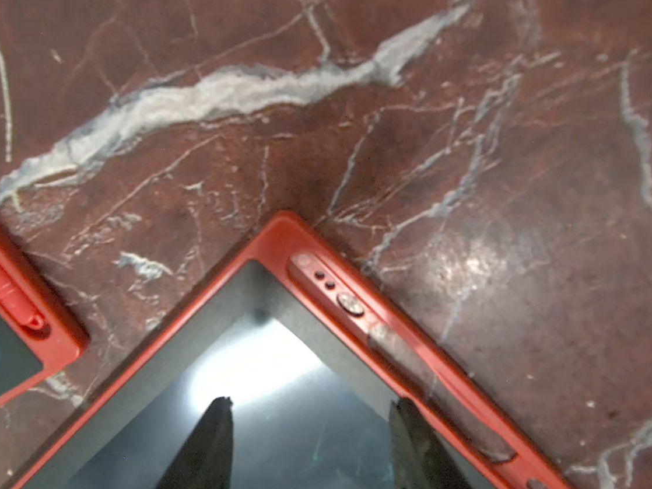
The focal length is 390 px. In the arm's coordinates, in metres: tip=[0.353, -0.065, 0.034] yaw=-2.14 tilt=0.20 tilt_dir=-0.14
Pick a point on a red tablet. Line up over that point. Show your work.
Red tablet: at (290, 339)
Spot straight below the gripper: (317, 361)
Offset right in the image ≈ -0.007 m
Offset up in the image ≈ 0.006 m
Image right, in the arm's axes = (cos(yaw), sin(yaw)) = (cos(-2.14), sin(-2.14)) = (-0.539, -0.842)
Image up, in the arm's axes = (-sin(yaw), cos(yaw)) = (0.842, -0.539)
Move = offset right * image right + offset up * image up = -0.007 * (-0.539, -0.842) + 0.006 * (0.842, -0.539) = (0.009, 0.003) m
Target = tip + move = (0.353, -0.065) + (0.009, 0.003) = (0.362, -0.062) m
Length of the move = sqrt(0.009^2 + 0.003^2) = 0.009 m
Already lined up (within 0.02 m)? 0.009 < 0.02, so yes
